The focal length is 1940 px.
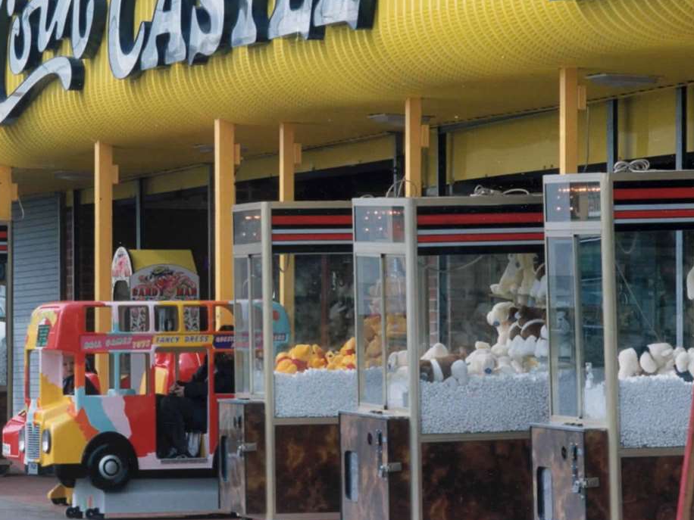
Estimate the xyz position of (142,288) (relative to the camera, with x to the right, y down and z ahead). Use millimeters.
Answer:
(-2192, 301, 20853)

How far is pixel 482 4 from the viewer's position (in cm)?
1291

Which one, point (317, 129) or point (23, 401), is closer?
point (317, 129)

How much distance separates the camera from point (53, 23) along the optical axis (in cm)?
1868

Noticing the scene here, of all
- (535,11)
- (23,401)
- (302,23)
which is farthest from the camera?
(23,401)

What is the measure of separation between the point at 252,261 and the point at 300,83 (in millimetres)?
1449

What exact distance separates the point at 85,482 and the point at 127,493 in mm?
364

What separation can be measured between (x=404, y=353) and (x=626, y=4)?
3.30 m

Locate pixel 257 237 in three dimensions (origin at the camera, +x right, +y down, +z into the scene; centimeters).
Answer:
(-70, -18, 1509)

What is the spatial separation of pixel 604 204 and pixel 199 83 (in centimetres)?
555

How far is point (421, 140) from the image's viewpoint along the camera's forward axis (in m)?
15.2

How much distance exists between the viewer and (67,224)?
84.6ft

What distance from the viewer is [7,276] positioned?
21.1 meters

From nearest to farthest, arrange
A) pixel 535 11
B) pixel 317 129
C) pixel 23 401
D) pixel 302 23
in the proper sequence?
pixel 535 11, pixel 302 23, pixel 317 129, pixel 23 401

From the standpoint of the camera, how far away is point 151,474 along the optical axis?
16382 millimetres

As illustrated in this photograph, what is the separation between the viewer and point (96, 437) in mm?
16116

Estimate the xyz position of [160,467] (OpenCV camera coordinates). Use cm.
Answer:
(-156, 174, 1637)

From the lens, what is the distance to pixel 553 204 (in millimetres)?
12419

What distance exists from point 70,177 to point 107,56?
5.52 m

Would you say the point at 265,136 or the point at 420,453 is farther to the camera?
the point at 265,136

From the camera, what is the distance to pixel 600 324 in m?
12.1

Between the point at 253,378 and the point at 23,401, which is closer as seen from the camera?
the point at 253,378

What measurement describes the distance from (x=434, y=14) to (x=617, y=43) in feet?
5.75
